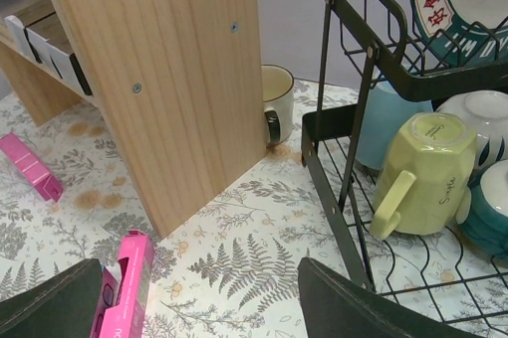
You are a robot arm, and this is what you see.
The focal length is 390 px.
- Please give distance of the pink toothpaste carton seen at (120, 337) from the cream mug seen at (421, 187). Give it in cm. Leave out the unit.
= 32.9
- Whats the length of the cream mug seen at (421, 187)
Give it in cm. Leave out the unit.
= 12.4
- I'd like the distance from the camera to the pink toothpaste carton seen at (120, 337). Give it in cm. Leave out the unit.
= 39.5
